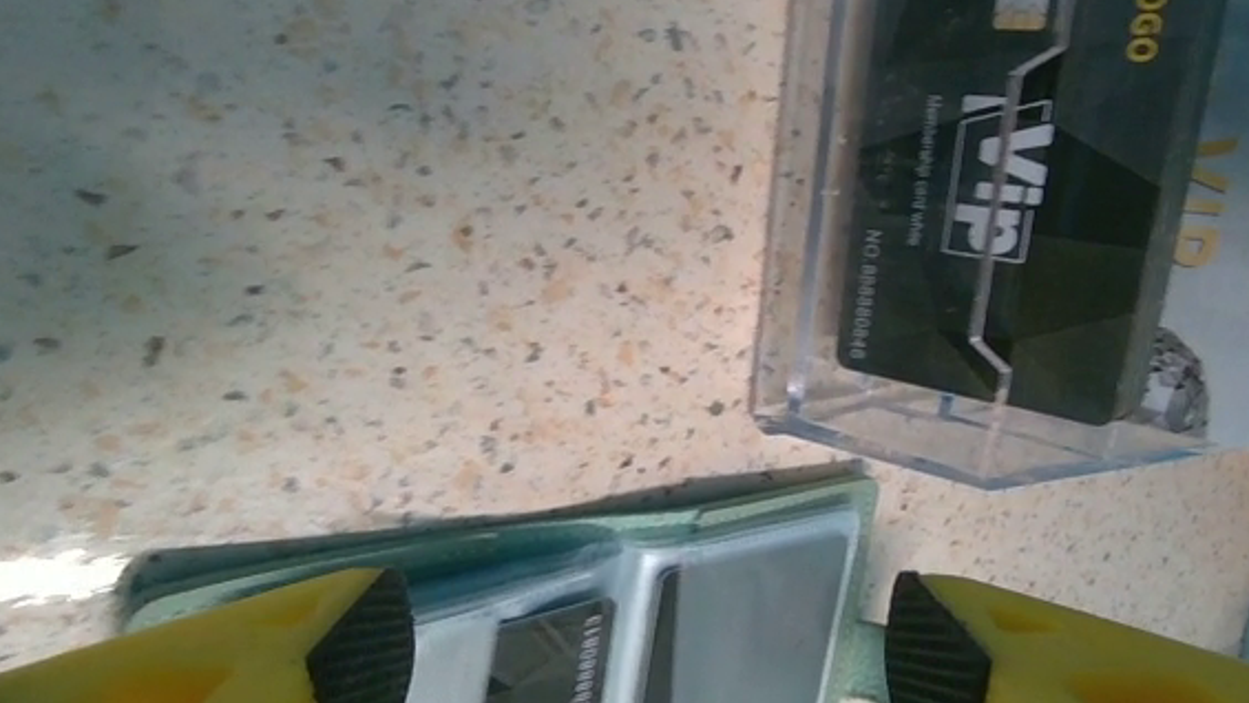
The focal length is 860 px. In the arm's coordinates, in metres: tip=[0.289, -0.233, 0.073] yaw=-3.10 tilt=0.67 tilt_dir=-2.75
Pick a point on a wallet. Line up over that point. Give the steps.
Wallet: at (505, 533)
Where the gripper would land: (425, 428)
Offset right in the picture ≈ 0.013 m
Offset up in the picture ≈ -0.023 m
Picture right, in the arm's axes = (cos(yaw), sin(yaw)) = (cos(-3.10), sin(-3.10)) = (-0.999, -0.042)
Picture up, in the arm's axes = (-sin(yaw), cos(yaw)) = (0.042, -0.999)
Move = offset right × picture right + offset up × picture up = 0.013 × (-0.999, -0.042) + (-0.023) × (0.042, -0.999) = (-0.014, 0.022) m
Target = tip + move = (0.289, -0.233) + (-0.014, 0.022) = (0.275, -0.211) m
Length of the move = √((-0.014)² + 0.022²) = 0.026 m
Lined up already (within 0.02 m)? 0.026 ≥ 0.02, so no
